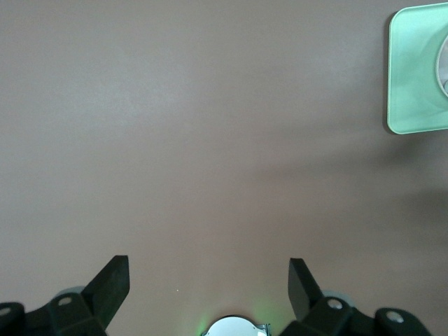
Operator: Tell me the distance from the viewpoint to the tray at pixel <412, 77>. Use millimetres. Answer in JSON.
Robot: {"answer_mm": 607}
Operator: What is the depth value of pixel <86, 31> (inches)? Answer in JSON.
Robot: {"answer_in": 22.6}
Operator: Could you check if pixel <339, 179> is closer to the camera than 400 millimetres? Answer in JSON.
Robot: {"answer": false}
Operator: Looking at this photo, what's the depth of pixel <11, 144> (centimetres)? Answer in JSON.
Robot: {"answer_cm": 62.2}
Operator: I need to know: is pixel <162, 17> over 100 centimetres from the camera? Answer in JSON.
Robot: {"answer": false}
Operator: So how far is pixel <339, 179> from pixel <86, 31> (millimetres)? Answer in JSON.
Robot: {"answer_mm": 662}
